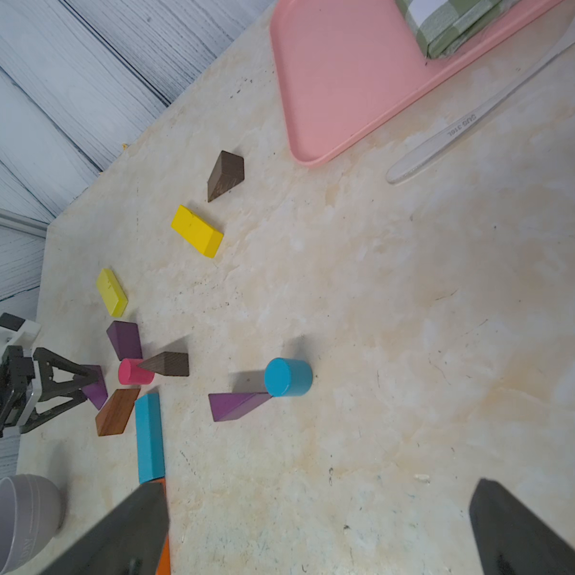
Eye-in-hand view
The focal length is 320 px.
[INFO] the blue cylinder at 287,374 sideways correction: left by 28 millimetres
[INFO] the pink tray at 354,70 sideways correction: right by 27 millimetres
[INFO] gripper approach offset of the pink tray: 290 millimetres
[INFO] end effector advance needed to reach the blue cylinder at 287,374: 139 millimetres
